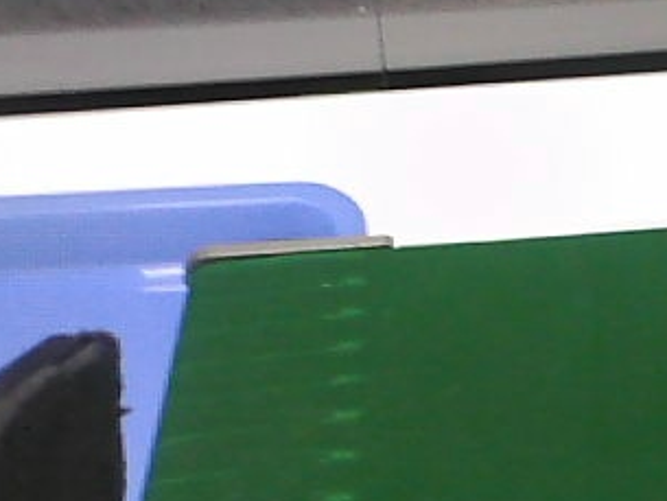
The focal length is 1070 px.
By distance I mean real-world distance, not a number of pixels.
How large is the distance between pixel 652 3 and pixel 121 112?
28.7 cm

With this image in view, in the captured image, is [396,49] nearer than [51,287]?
No

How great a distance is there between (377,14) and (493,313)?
0.221 meters

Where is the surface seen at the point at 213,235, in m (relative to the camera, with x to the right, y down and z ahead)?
(-0.054, -0.007, 0.493)

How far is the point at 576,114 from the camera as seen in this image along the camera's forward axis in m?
0.545

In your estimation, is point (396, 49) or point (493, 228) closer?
point (493, 228)

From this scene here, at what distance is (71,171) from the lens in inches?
22.11

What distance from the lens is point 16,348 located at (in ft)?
1.582

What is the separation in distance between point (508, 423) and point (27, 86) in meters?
0.362

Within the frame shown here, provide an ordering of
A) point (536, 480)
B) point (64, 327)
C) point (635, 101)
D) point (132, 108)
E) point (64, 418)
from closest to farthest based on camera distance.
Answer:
point (64, 418) → point (536, 480) → point (64, 327) → point (635, 101) → point (132, 108)

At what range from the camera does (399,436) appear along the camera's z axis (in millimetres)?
349

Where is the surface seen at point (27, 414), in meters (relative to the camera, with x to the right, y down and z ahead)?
(-0.025, 0.013, 0.095)

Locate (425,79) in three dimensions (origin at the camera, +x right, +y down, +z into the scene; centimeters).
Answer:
(5.0, -9.3, 58.0)

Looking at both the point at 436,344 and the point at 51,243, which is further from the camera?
the point at 51,243

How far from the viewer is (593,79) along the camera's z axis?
22.14 inches

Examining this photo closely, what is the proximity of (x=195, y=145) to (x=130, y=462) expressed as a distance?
0.187 m

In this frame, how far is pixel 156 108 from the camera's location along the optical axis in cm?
59.3

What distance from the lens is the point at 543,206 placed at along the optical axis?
0.503 meters

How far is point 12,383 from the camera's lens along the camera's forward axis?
100 millimetres

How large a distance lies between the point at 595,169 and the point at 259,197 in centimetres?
16.4

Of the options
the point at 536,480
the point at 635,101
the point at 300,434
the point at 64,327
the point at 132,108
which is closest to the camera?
the point at 536,480

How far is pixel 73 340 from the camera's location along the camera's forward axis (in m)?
0.109

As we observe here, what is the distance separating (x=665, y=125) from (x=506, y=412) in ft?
0.797
